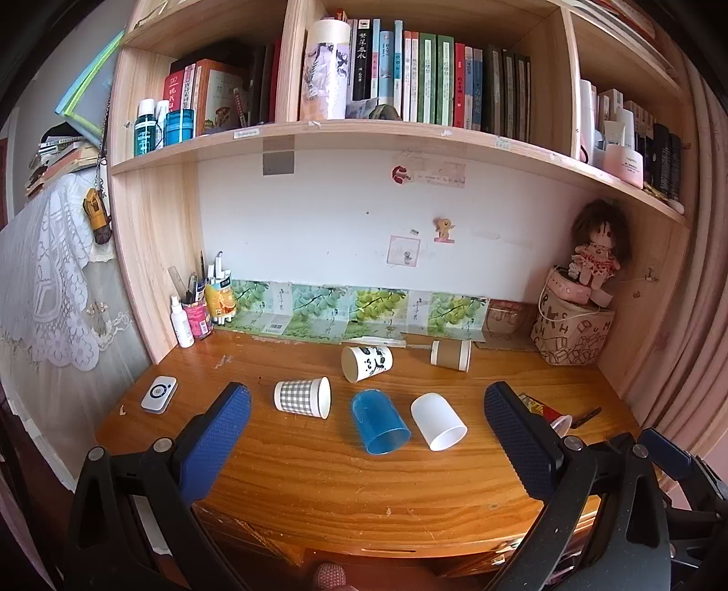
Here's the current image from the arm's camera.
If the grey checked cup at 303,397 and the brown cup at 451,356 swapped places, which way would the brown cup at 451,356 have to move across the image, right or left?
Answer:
Left.
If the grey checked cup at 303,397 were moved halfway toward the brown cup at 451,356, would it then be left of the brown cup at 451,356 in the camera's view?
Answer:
Yes.
